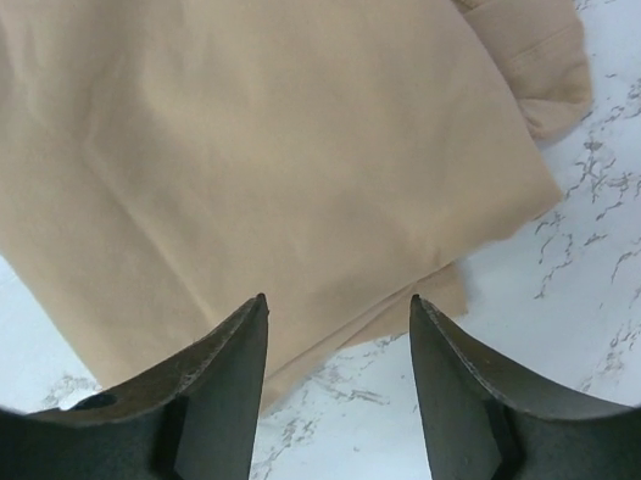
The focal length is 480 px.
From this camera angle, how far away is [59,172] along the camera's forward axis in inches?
7.26

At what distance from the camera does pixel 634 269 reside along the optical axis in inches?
7.93

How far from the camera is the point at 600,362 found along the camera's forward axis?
0.211 meters

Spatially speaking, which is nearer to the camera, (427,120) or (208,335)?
(208,335)

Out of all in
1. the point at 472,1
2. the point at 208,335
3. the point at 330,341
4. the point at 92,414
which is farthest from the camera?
the point at 330,341

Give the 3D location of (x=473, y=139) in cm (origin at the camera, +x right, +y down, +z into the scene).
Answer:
(6.0, -3.9, 18.4)

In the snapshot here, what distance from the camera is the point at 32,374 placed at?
245 mm

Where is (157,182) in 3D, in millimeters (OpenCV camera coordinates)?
(-65, -23, 193)

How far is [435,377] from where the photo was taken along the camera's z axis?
0.110 m

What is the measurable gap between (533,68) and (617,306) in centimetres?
11.1

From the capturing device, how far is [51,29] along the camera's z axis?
0.177m

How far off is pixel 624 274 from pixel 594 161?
0.172 ft

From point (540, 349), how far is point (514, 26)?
0.139 metres

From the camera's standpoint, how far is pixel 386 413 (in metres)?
0.227

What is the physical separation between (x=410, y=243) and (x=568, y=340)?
0.089 metres

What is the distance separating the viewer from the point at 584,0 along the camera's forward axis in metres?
0.185

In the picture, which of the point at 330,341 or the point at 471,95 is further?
the point at 330,341

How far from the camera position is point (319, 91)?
0.614 feet

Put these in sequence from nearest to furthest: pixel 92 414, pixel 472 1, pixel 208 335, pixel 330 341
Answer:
pixel 92 414, pixel 208 335, pixel 472 1, pixel 330 341

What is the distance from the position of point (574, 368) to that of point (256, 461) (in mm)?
161

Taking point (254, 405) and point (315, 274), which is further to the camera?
point (315, 274)

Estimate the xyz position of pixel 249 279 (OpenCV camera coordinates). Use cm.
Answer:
(-3.0, 1.7, 20.3)

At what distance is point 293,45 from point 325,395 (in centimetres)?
15.7
